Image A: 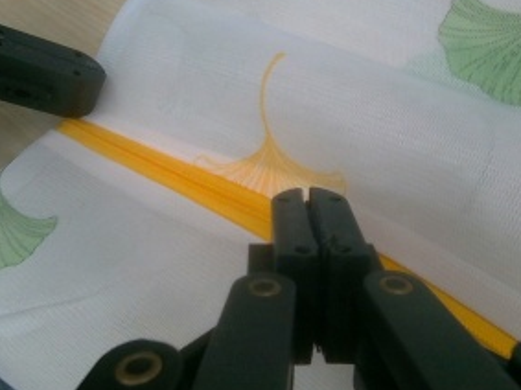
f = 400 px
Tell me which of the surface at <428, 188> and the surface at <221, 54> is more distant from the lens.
surface at <221, 54>
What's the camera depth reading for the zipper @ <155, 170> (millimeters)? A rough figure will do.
156
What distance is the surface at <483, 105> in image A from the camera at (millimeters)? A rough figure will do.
118
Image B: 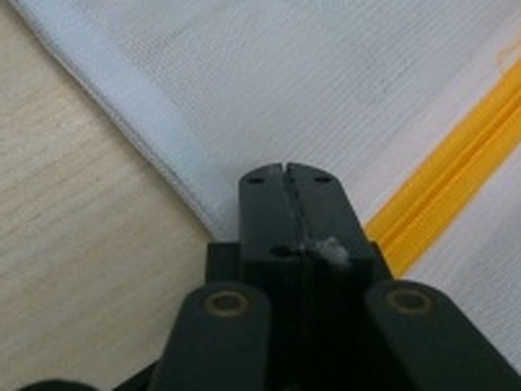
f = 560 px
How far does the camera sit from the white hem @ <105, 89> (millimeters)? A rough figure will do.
108
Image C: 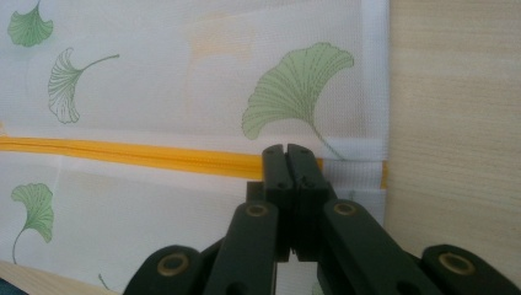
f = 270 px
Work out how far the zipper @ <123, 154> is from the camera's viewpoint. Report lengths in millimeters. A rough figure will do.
172
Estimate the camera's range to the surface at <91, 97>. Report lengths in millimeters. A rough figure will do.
190
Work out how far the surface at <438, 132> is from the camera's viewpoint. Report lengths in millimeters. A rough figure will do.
113
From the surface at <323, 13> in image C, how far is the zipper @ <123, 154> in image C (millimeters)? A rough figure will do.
145
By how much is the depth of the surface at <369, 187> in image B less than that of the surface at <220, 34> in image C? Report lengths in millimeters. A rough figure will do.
28
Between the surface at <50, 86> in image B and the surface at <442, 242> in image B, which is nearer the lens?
surface at <50, 86> in image B
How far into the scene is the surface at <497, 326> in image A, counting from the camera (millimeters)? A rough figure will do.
102
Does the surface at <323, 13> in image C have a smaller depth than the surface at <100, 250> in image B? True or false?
False.
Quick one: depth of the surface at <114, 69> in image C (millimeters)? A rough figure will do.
182
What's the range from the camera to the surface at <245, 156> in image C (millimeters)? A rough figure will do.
129
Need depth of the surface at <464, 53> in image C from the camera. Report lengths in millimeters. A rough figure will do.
109
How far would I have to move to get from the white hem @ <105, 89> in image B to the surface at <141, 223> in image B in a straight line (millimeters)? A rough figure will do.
27
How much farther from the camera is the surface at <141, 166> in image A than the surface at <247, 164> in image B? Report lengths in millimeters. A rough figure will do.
44
